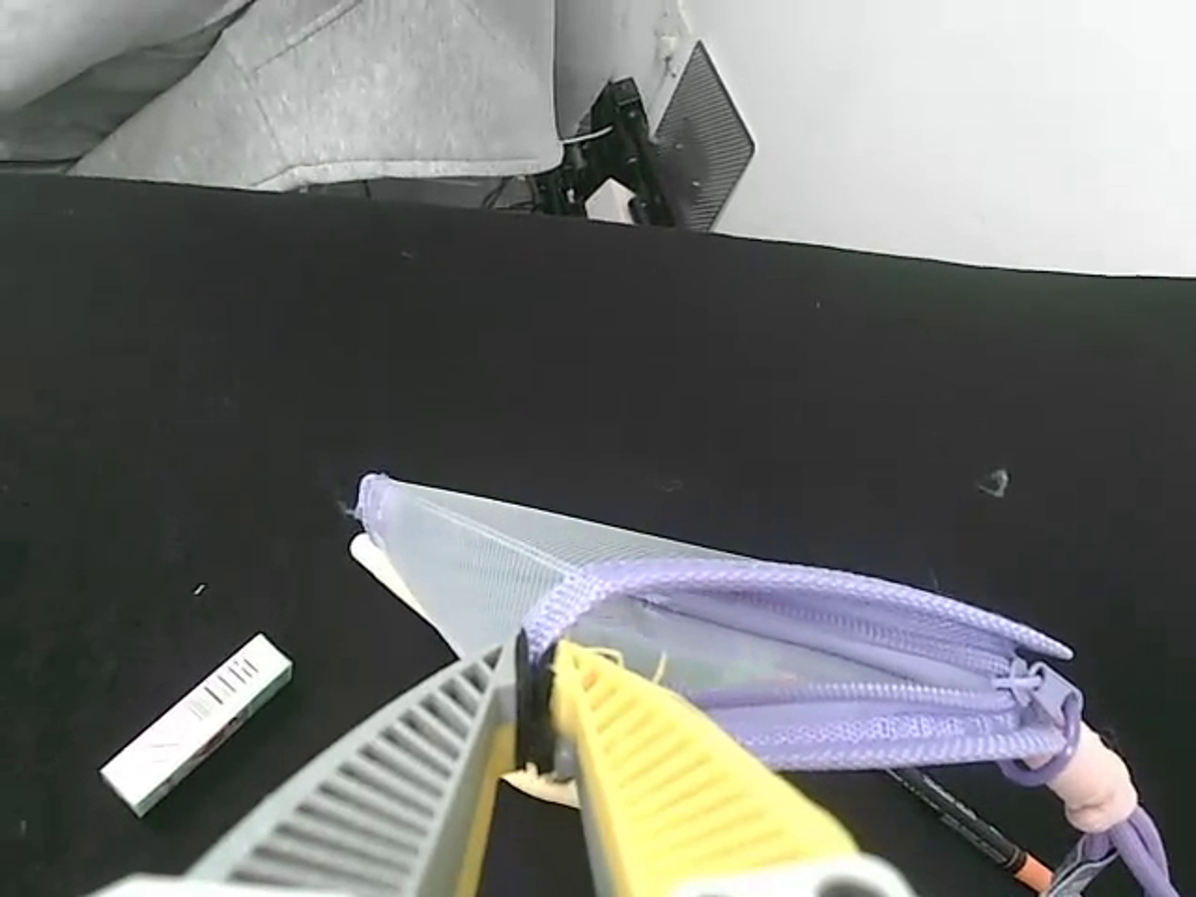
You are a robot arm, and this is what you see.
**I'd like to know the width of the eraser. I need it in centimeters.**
1.9 cm

